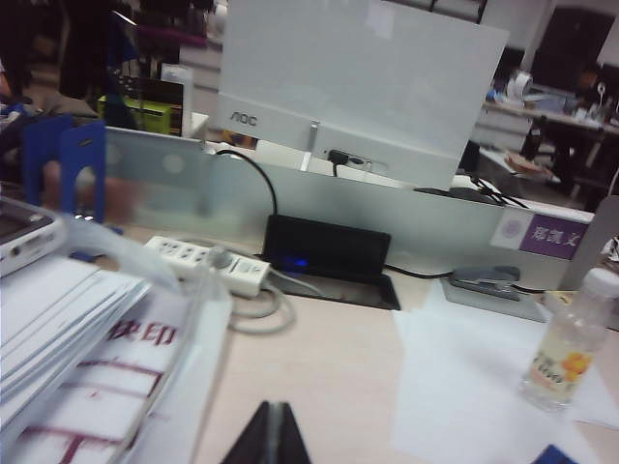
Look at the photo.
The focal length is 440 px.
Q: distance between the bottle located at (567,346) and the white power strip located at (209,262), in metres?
0.500m.

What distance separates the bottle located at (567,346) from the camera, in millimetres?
557mm.

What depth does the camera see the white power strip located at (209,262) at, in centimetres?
66.3cm.

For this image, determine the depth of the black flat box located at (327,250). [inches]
31.4in.

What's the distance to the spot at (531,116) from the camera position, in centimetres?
426.2cm.

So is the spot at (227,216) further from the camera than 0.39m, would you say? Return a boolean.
True

